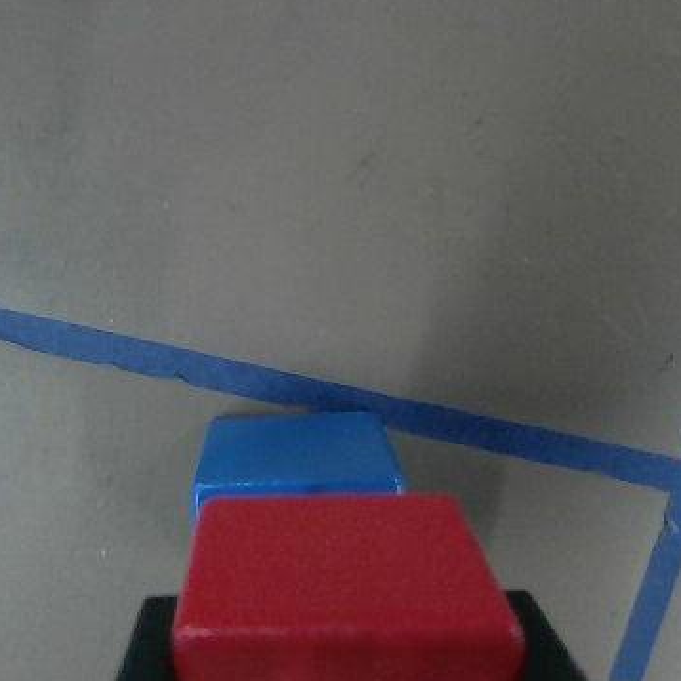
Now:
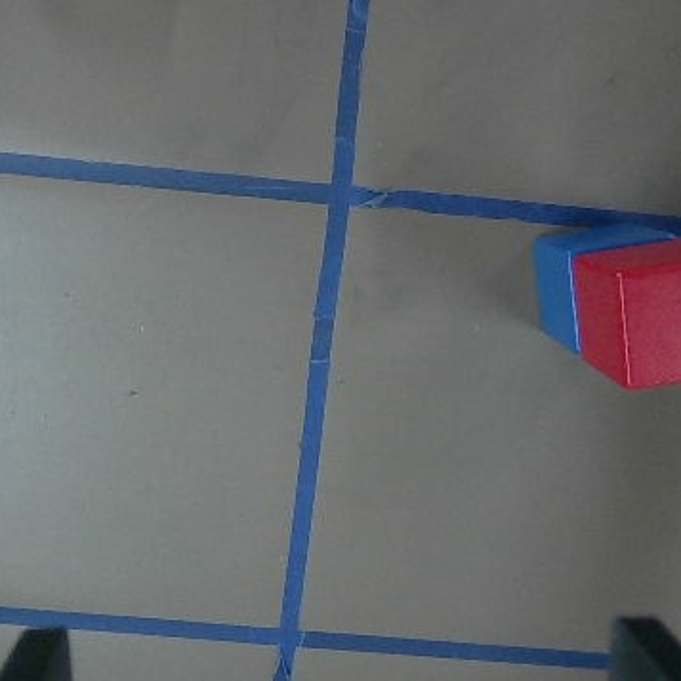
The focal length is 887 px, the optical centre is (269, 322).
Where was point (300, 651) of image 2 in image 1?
out of view
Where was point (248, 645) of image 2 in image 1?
out of view
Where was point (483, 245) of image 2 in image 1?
[122, 416]
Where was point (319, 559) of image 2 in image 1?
out of view
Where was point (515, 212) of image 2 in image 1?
[182, 369]
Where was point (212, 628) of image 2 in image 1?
out of view
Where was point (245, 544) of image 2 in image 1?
out of view
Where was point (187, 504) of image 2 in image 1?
out of view
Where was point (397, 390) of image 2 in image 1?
out of view
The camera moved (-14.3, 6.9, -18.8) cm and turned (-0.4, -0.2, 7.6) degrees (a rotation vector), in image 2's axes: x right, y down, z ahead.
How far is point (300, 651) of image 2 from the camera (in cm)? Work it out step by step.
Match in image 1: out of view, so can't triangulate
Estimated depth: about 48.3 cm
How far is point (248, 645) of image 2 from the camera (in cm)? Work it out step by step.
Match in image 1: out of view, so can't triangulate
Estimated depth: about 48.1 cm
